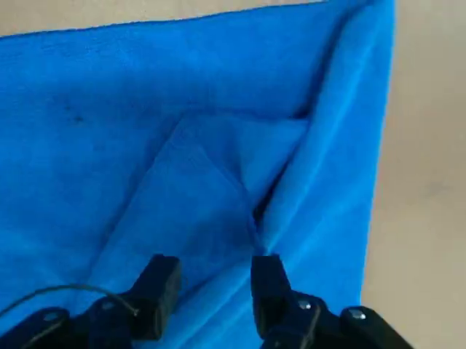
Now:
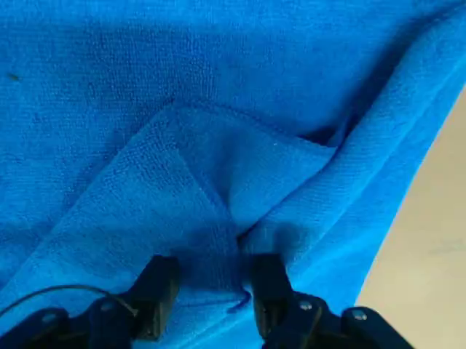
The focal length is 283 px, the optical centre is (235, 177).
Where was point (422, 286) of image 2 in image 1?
[422, 232]
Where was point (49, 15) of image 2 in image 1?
[101, 72]
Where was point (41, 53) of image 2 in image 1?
[98, 98]
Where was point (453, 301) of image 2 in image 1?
[455, 242]
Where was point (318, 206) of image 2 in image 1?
[309, 168]
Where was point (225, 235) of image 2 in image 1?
[245, 207]
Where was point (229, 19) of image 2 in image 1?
[217, 50]
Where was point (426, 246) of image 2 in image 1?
[413, 194]
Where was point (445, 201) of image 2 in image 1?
[417, 153]
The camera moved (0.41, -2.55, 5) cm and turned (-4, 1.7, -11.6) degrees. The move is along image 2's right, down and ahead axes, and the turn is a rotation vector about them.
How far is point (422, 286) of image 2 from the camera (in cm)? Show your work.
Same point in image 1: (422, 232)
Lens distortion: small
Without the rotation = (422, 232) rotated by (4, -1.7, 11.6) degrees = (395, 245)
Shift in y = 245 - 286 = -41 px
Pixels from centre = 245 - 177 = 68 px
Depth = (focal length * move down - pixels from centre * move ahead) / shift = (283 * (-2.55) - 68 * 5) / (-41) = (-721.65 - 340) / (-41) = -1061.65 / (-41) = 25.9 cm
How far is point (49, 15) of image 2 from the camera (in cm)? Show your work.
Same point in image 1: (101, 72)
Lens distortion: small
Without the rotation = (101, 72) rotated by (4, -1.7, 11.6) degrees = (113, 20)
Shift in x = 113 - 49 = 64 px
Pixels from centre = 113 - 235 = -122 px
Depth = (focal length * move right - pixels from centre * move ahead) / shift = (283 * 0.41 - (-122) * 5) / 64 = (116.03 - (-610)) / 64 = 726.03 / 64 = 11.3 cm
